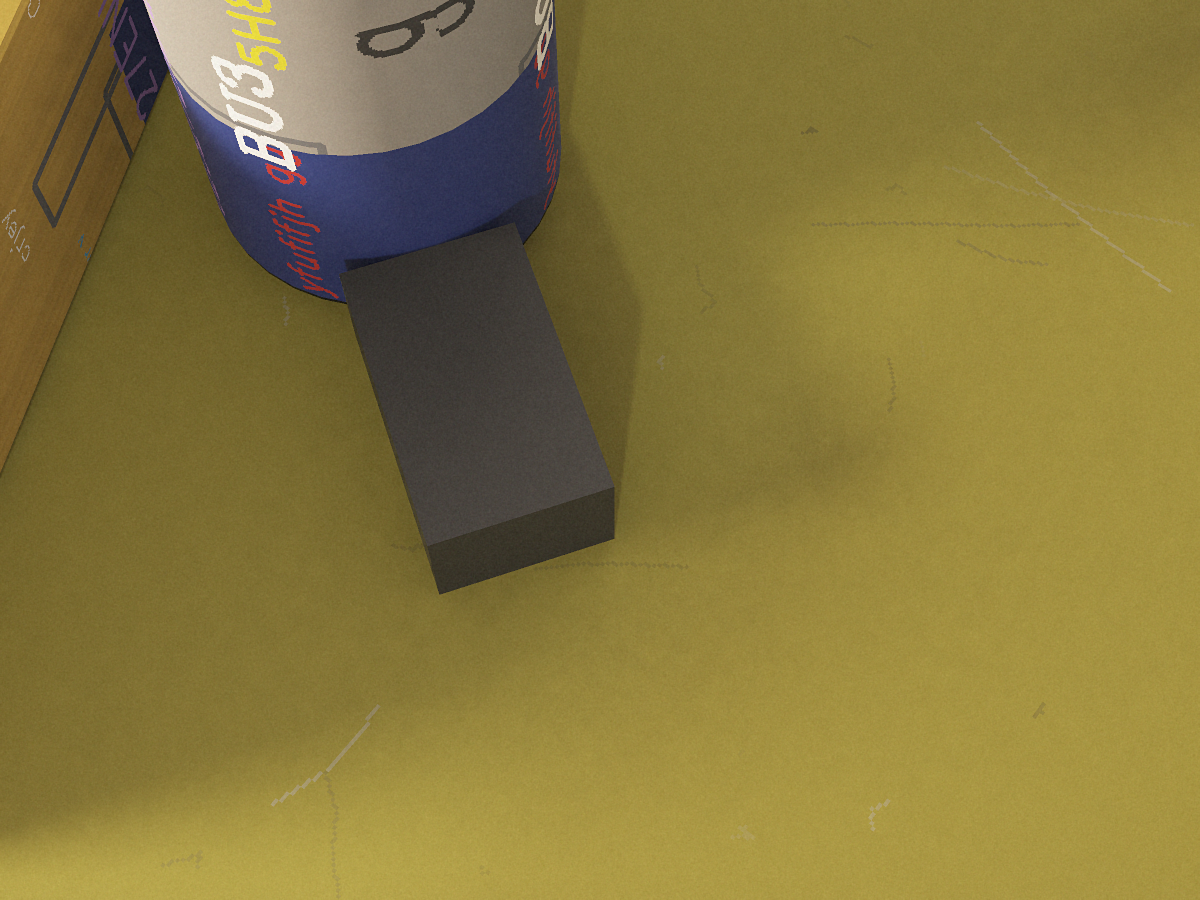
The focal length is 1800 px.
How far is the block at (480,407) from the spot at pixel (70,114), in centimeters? 9.0 cm
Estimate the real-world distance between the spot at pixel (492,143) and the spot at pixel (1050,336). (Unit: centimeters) 10.9 cm
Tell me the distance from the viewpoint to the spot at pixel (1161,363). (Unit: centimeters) 32.7 cm
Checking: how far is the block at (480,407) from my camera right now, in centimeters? 29.9 cm
